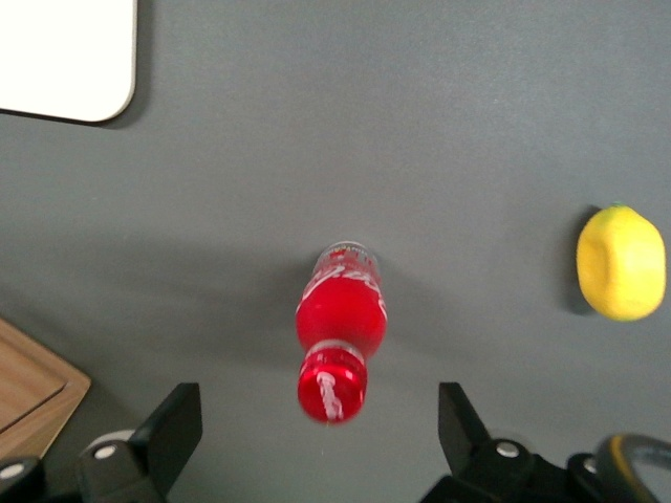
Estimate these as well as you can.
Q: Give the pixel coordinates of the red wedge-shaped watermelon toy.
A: no red wedge-shaped watermelon toy in this image
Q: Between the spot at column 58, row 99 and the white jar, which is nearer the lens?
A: no white jar in this image
Q: Estimate how far from the lens the spot at column 650, row 80 is. (Unit: cm) Digits only.
A: 29.0
Q: please estimate depth for the bottle
(Unit: cm) Digits only.
A: 16.7
